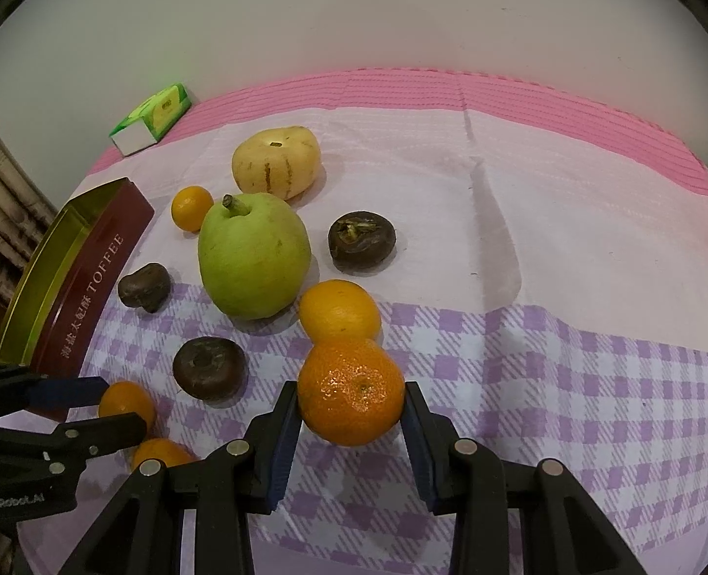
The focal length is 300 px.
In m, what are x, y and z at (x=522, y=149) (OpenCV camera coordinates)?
(0.154, -0.131, 0.227)

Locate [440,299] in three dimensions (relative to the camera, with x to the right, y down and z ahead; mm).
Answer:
(47, 6, 161)

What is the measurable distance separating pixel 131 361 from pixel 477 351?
22.3 centimetres

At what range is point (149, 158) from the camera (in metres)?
0.346

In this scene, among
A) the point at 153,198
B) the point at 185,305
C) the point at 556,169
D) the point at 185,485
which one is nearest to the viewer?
the point at 185,485

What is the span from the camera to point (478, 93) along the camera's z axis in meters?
0.293

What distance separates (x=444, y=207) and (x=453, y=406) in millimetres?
129

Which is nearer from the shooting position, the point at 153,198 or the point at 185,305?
the point at 185,305

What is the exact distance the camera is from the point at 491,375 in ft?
0.434

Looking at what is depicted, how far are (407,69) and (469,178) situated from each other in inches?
10.74

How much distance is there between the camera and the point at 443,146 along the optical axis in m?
0.234

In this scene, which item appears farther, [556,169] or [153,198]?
[153,198]

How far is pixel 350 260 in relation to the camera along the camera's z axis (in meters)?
0.168

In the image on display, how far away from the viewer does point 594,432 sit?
0.107 metres

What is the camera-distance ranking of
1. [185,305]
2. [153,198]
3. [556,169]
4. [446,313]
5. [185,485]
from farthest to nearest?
[153,198] > [556,169] > [185,305] > [446,313] > [185,485]

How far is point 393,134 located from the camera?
25.3cm

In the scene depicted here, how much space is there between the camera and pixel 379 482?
4.56 inches

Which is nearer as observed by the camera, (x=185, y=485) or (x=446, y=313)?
(x=185, y=485)

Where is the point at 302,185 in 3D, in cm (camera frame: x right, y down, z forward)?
(-3.6, -7.3, 20.3)

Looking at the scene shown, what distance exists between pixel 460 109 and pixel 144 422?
0.384 meters

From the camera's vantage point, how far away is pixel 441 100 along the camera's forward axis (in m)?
0.290

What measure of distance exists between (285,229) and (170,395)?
0.122 meters

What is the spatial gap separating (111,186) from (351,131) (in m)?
0.255
